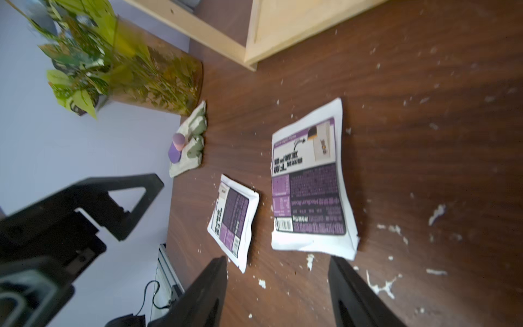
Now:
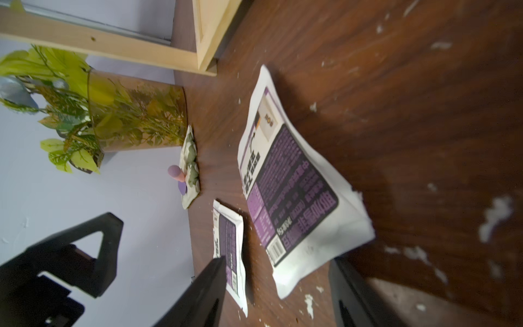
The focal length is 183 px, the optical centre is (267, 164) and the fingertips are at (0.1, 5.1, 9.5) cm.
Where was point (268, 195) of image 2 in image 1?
[296, 192]
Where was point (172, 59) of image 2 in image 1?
[221, 44]
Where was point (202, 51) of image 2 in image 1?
[255, 51]
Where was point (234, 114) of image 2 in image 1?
[269, 110]
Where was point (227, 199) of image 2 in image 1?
[239, 177]
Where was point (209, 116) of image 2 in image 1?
[234, 101]
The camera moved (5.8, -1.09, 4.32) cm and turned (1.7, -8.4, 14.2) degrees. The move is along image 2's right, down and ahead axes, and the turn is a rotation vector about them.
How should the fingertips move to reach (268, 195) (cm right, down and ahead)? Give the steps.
Same point in image 1: (296, 192)
Lens distortion: small
With the camera's turn undone = (296, 192) rotated by (-1.7, 8.4, -14.2) degrees = (331, 187)
Disparity in x = 331 − 268 = 63 px
Pixels from centre = 331 − 267 = 64 px
Depth = (focal length × move right − pixels from centre × move ahead) ÷ disparity = (183 × 5.8 − 64 × 4.32) ÷ 63 = (1061.4 − 276.48) ÷ 63 = 784.92 ÷ 63 = 12.5 cm
Right of the camera ≈ 0.0 cm
Down from the camera ≈ 1.9 cm
Offset = (right, down, depth) − fingertips = (0.0, 1.9, 12.5) − (0.1, 5.1, 9.5) = (-0.1, -3.2, 3.0) cm
Is that point where the fingertips would close? no
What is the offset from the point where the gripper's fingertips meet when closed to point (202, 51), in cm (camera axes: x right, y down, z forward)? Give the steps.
Same point in image 1: (255, 51)
Lens distortion: small
With the camera's turn undone = (255, 51) rotated by (-1.7, 8.4, -14.2) degrees = (256, 62)
Disparity in x = 256 − 202 = 54 px
Pixels from centre = 256 − 267 = -11 px
Depth = (focal length × move right − pixels from centre × move ahead) ÷ disparity = (183 × 5.8 − (-11) × 4.32) ÷ 54 = (1061.4 − (-47.52)) ÷ 54 = 1108.92 ÷ 54 = 20.5 cm
Right of the camera ≈ -7.4 cm
Down from the camera ≈ -11.8 cm
Offset = (right, down, depth) − fingertips = (-7.4, -11.8, 20.5) − (0.1, 5.1, 9.5) = (-7.5, -16.9, 11.0) cm
Is that point where the fingertips would close? no
